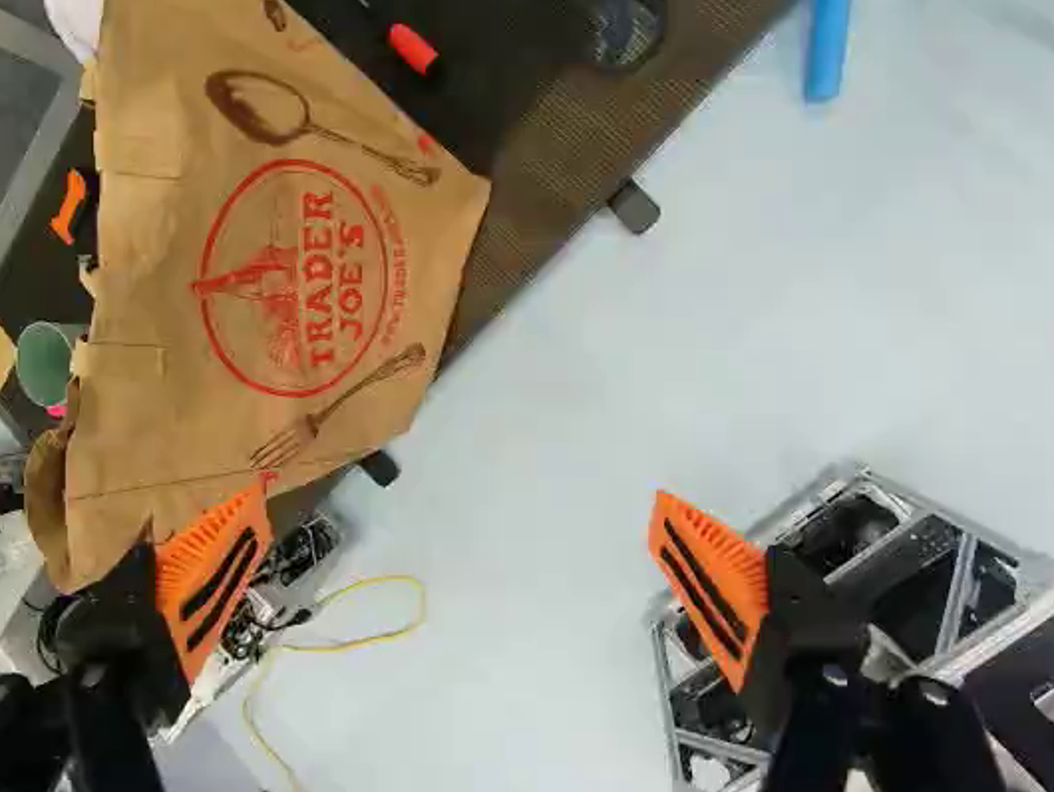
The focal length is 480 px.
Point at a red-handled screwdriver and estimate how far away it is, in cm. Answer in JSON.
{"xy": [408, 44], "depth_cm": 49.3}
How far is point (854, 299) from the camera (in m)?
0.95
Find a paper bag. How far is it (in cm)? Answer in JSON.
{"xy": [285, 223], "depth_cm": 36.0}
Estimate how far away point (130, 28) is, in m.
0.24
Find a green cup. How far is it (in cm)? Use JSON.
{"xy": [46, 343], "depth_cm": 51.6}
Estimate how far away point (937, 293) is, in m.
0.91
